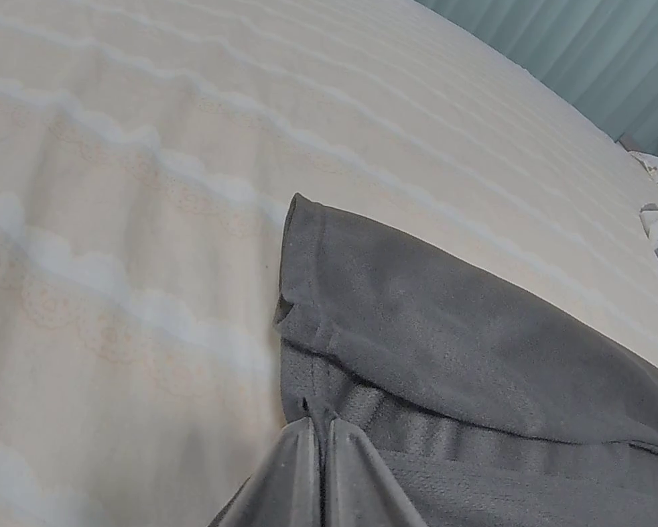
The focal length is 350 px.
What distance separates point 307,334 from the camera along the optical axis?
0.446ft

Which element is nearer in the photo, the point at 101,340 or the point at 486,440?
the point at 101,340

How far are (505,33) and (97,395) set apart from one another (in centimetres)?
176.1

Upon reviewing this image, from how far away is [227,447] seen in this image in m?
0.110

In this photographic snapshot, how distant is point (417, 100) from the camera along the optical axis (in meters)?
0.360

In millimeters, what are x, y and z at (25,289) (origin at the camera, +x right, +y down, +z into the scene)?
(-115, 11, 105)

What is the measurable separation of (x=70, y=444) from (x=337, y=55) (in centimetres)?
40.1

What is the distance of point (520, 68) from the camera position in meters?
1.011

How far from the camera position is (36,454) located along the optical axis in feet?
0.265

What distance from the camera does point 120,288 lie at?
0.124 metres

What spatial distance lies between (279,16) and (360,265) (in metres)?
0.372

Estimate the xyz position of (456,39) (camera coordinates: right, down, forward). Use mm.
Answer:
(339, -588, 784)

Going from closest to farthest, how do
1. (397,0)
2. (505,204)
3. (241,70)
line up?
(241,70)
(505,204)
(397,0)

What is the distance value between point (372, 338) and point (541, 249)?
0.221 meters

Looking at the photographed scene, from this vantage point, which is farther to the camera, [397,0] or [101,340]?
[397,0]

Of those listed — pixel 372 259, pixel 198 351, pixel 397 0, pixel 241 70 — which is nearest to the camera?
pixel 198 351

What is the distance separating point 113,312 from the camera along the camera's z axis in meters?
0.117

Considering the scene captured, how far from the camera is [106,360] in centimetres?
10.8

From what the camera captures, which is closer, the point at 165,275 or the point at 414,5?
the point at 165,275

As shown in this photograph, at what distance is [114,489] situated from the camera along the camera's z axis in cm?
8.7

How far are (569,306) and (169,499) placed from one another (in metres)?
0.294

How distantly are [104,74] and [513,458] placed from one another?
32.8 centimetres

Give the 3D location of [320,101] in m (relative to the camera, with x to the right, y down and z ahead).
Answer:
(-0.007, -0.133, 0.270)
